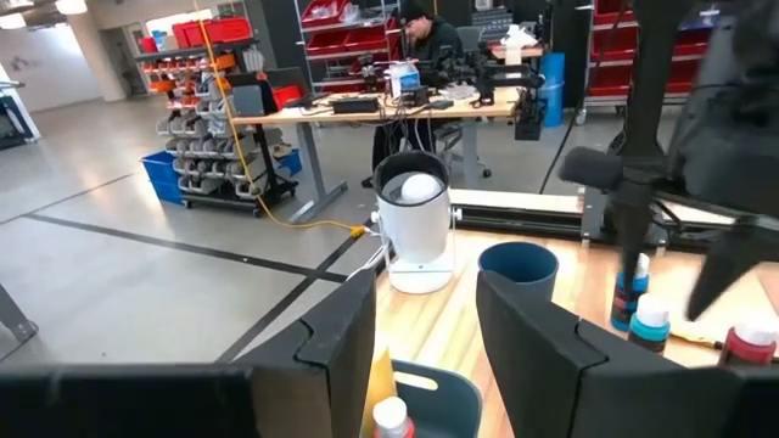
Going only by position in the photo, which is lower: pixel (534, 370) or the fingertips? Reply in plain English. In the photo, pixel (534, 370) appears lower than the fingertips.
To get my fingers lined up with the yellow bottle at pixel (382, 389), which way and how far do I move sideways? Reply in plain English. It comes to 19 mm left.
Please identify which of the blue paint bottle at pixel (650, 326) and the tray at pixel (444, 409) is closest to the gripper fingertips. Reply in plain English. closer: the tray
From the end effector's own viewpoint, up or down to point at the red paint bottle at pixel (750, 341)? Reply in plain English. Direction: down.
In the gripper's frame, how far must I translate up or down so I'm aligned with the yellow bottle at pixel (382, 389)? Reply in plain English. For the arm to point straight at the yellow bottle at pixel (382, 389), its up/down shift in the end effector's frame is 190 mm down.
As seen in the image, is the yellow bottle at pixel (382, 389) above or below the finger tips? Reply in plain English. The yellow bottle at pixel (382, 389) appears below the finger tips in the image.
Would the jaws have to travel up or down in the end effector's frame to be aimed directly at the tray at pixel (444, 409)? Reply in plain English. In gripper coordinates, the vertical direction toward the tray at pixel (444, 409) is down.
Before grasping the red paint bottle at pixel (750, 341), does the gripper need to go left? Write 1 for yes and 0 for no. 0
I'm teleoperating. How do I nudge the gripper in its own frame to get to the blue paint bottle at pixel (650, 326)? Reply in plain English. It's 243 mm right, 173 mm down and 231 mm forward in the gripper's frame.
